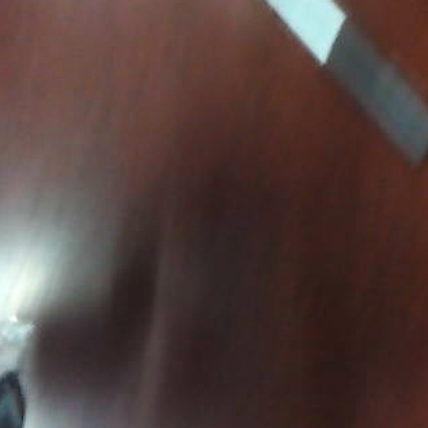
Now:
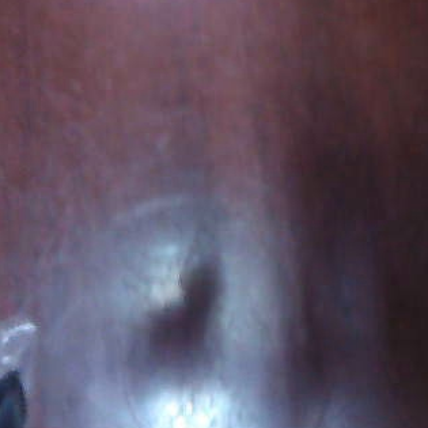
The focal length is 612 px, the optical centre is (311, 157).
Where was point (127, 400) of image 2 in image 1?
out of view
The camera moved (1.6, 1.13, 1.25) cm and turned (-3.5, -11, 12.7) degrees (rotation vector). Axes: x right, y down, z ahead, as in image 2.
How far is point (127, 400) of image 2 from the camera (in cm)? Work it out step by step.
Same point in image 1: out of view, so can't triangulate
Depth ~ 21.0 cm
